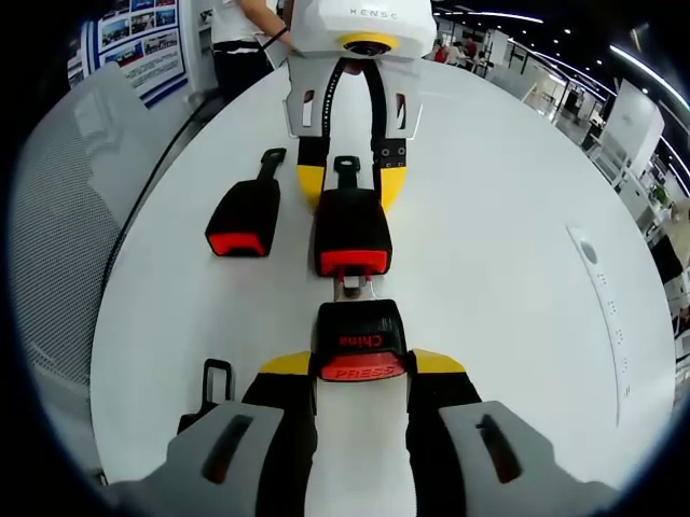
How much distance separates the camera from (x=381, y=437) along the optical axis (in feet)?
0.343

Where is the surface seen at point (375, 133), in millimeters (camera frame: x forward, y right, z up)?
(155, 15, 94)

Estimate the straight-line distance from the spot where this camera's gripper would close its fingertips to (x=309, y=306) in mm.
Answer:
52

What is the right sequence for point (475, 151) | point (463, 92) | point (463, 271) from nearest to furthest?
point (463, 271), point (475, 151), point (463, 92)

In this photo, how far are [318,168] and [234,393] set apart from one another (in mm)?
170

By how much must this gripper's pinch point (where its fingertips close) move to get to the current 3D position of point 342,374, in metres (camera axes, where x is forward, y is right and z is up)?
(-0.012, -0.011, -0.002)

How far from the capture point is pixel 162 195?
217 mm

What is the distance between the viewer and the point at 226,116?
1.183 ft

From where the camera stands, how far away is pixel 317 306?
0.499ft

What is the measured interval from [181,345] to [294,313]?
0.311 ft

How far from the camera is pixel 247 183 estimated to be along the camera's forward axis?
18.3 cm

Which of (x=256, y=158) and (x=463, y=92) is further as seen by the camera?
(x=463, y=92)

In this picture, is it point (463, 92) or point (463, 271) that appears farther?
point (463, 92)

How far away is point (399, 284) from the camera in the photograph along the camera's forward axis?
0.165 metres

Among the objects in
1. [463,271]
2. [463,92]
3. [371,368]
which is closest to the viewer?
[371,368]

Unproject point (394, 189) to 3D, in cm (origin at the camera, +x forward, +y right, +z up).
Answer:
(17.7, 3.1, 5.5)

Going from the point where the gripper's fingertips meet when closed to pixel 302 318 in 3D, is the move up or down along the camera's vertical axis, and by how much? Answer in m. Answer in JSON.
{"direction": "up", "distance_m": 0.021}

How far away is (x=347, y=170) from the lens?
225 mm

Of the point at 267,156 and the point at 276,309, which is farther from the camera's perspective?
the point at 267,156

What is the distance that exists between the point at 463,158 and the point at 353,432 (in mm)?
329

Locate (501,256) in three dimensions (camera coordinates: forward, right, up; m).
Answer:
(0.185, 0.138, 0.001)

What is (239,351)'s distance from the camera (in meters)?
0.129

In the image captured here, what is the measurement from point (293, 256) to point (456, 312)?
130 millimetres

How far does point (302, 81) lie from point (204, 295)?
0.174m

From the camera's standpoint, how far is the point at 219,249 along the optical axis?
6.21 inches

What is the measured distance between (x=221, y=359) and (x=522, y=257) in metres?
0.274

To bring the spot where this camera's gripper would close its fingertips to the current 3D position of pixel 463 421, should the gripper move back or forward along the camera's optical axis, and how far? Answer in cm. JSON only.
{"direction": "back", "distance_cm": 7.4}
